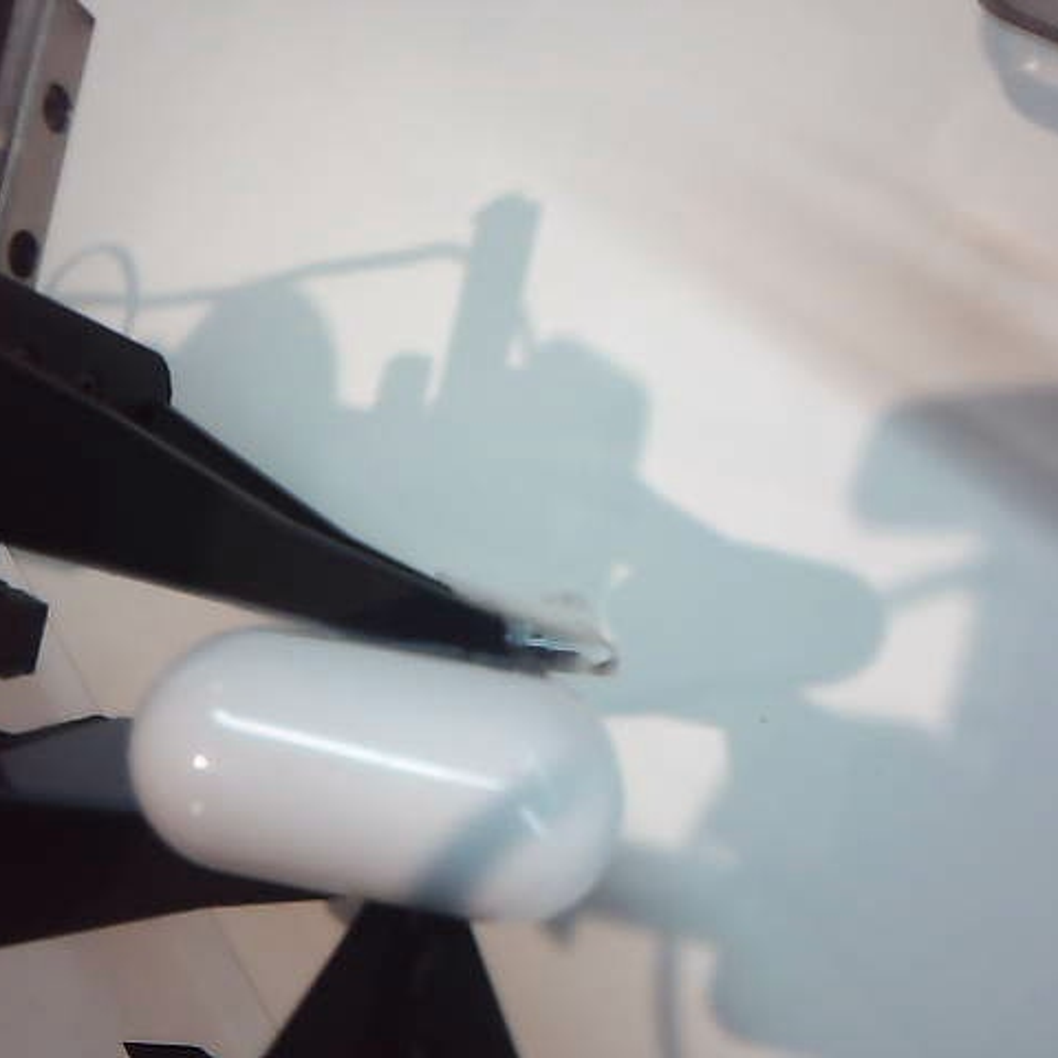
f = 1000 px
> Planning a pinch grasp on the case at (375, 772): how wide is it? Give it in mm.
21
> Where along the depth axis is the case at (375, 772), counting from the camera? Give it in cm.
8.3
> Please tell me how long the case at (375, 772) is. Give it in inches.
1.7
